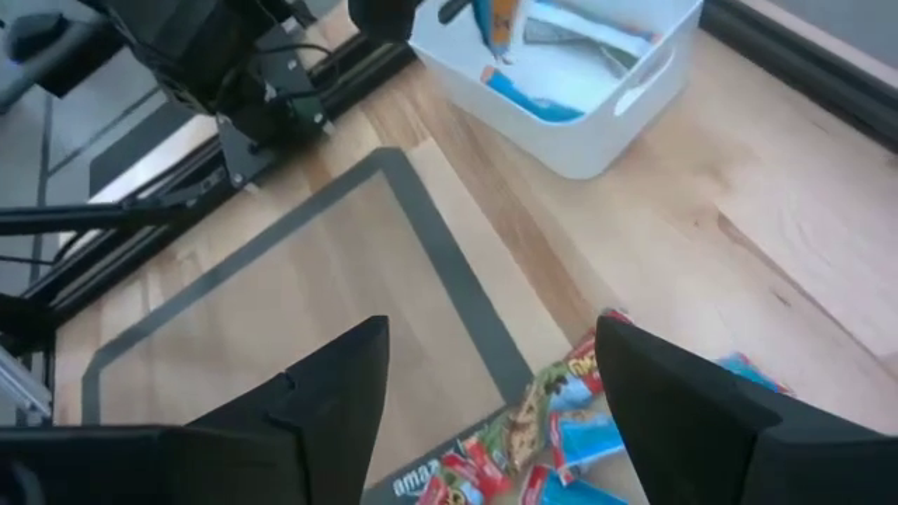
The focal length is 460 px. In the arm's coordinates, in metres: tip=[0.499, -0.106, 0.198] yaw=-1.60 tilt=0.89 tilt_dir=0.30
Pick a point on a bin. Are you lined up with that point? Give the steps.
Bin: at (575, 84)
Going straight down, the gripper lands at: (586, 419)
Gap right in the picture ≈ 0.024 m (measured parallel to the ground, though from here the point appears left of the landing spot)
Gap up in the picture ≈ 0.262 m
Picture right, in the arm's axes = (cos(yaw), sin(yaw)) = (cos(-1.60), sin(-1.60)) = (-0.029, -1.000)
Picture up, in the arm's axes = (-sin(yaw), cos(yaw)) = (1.000, -0.029)
Move = gap right * picture right + gap up * picture up = 0.024 * (-0.029, -1.000) + 0.262 * (1.000, -0.029) = (0.261, -0.032) m
Goal = tip + move = (0.499, -0.106) + (0.261, -0.032) = (0.760, -0.138) m
Length of the move = sqrt(0.261^2 + (-0.032)^2) = 0.263 m
Lined up (within 0.02 m)? 0.263 >= 0.02, so no
